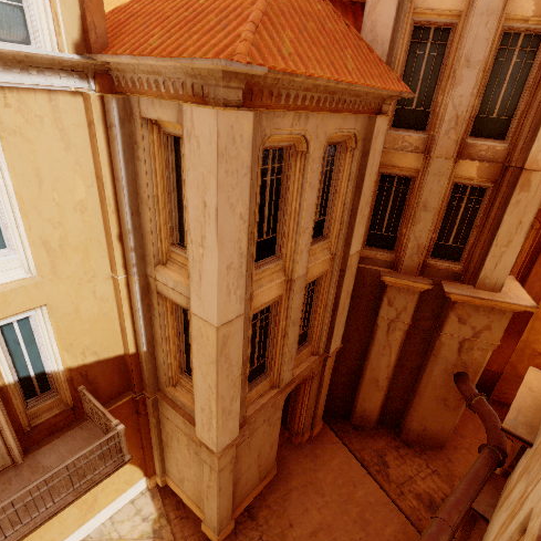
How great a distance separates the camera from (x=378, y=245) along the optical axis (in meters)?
12.5

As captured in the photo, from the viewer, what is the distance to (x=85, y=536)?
426 inches

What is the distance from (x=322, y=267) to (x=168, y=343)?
4.87 meters

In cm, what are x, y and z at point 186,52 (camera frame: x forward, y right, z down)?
(580, -129, -335)

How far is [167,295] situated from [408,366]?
1024 centimetres

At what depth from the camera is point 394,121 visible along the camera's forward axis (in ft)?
35.9

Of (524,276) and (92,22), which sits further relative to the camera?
(524,276)

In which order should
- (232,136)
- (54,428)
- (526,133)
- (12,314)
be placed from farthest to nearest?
(526,133) > (54,428) > (12,314) > (232,136)

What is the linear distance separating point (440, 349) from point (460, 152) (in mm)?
6686

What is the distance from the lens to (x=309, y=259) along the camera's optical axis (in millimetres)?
9932

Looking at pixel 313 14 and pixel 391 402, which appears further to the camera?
pixel 391 402

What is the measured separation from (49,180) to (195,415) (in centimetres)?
612

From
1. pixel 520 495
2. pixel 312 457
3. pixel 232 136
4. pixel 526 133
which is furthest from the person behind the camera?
pixel 312 457

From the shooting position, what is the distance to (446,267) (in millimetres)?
12027

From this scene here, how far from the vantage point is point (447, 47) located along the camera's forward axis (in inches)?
390

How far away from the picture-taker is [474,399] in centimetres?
1154

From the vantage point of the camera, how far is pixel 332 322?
1201cm

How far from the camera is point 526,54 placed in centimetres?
952

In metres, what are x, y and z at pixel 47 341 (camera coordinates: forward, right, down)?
(8.20, -5.13, 1.66)

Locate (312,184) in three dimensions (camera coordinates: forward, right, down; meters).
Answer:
(8.34, 0.99, -1.97)

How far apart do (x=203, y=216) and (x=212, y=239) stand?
43 cm

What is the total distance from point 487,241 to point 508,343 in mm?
7559

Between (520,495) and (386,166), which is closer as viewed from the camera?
(520,495)
